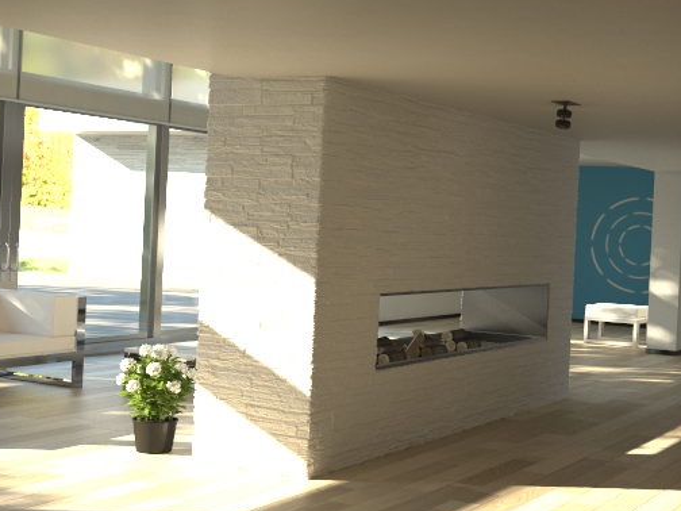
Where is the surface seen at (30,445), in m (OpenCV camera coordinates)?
(-1.63, 1.00, 6.41)

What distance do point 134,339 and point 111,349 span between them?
307 mm

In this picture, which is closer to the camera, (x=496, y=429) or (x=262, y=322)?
(x=262, y=322)

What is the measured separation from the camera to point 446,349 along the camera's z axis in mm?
7716

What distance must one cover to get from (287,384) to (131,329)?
5.31 m

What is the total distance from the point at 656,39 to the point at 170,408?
3.33 metres

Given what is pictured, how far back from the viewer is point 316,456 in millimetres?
5891

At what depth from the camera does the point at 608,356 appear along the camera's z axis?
1229cm

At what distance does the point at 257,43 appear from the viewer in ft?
15.9

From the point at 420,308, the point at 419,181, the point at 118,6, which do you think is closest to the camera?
the point at 118,6

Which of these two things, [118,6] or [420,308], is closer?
[118,6]

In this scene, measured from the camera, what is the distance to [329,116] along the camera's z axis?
5.81 m

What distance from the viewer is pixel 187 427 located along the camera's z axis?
712cm

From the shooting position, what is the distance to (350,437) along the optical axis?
20.2 feet

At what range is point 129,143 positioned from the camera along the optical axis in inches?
424

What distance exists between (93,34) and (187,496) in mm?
2059

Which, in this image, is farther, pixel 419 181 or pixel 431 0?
pixel 419 181

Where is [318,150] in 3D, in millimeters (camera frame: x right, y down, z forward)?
(-107, -507, 5793)

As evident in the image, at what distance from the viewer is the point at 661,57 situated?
4.62 metres

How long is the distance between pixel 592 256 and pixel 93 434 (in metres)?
11.0

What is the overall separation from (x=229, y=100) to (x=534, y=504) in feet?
8.12

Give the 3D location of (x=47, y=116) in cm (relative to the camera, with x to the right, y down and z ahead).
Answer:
(-239, -113, 989)

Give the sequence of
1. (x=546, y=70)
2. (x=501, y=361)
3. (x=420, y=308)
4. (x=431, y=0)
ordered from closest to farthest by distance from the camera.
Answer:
(x=431, y=0)
(x=546, y=70)
(x=501, y=361)
(x=420, y=308)
